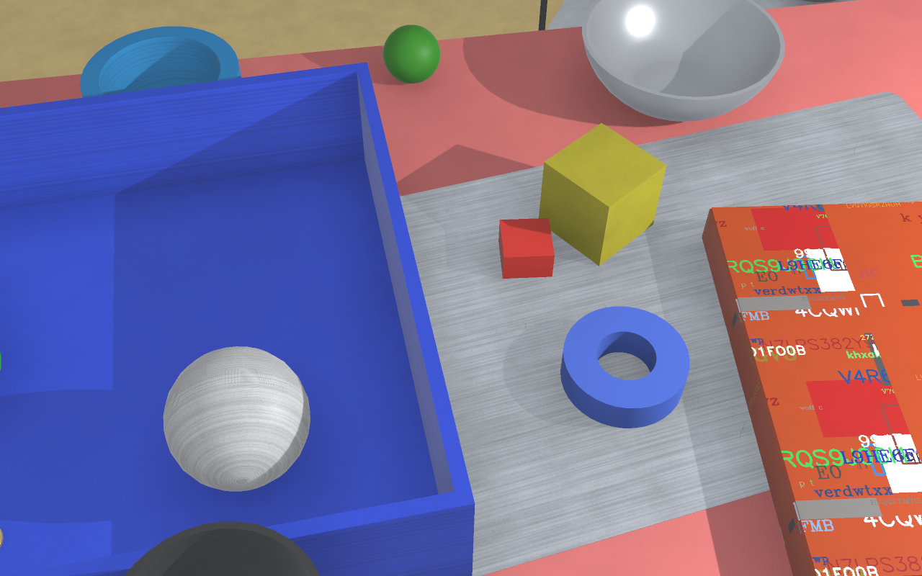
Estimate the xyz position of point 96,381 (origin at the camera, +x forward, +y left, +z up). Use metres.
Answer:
(0.546, 0.197, -0.051)

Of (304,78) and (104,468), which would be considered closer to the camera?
(104,468)

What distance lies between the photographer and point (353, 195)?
2.094 ft

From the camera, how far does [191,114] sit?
603mm

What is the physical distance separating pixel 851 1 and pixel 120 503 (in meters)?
0.637

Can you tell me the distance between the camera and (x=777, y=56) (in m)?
0.666

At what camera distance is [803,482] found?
0.484 meters

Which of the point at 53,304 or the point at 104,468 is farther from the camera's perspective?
the point at 53,304

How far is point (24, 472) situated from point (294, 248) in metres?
0.194

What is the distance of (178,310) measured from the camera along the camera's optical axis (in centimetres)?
57.8

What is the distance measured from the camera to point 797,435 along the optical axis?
0.501 m

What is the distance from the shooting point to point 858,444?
49.8 cm

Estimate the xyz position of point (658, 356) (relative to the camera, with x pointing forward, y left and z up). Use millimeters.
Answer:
(539, -105, -37)

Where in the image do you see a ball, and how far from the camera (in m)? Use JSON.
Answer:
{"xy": [411, 54], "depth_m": 0.684}

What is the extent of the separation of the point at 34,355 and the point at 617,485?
1.059 feet

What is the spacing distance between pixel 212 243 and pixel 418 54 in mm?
193

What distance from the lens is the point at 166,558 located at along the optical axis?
38.0 centimetres
